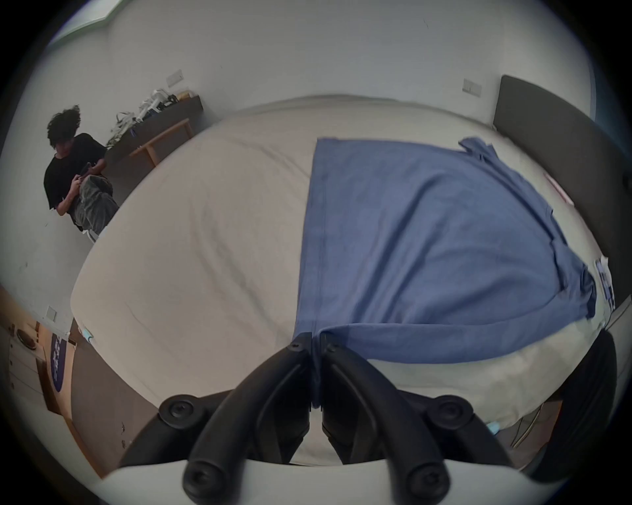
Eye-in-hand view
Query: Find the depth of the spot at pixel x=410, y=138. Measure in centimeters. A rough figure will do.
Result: The spot at pixel x=410, y=138 lies at roughly 42 cm from the camera.
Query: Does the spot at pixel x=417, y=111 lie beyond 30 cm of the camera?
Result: yes
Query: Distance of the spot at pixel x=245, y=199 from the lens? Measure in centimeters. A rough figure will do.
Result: Measured from the camera, the spot at pixel x=245, y=199 is 30 cm away.
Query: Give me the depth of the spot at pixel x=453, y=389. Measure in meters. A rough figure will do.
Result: The spot at pixel x=453, y=389 has a depth from the camera of 0.11 m.
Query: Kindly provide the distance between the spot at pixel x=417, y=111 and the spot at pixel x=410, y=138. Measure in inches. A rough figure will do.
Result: Going straight from the spot at pixel x=417, y=111 to the spot at pixel x=410, y=138 covers 21 in.
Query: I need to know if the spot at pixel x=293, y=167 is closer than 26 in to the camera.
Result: yes
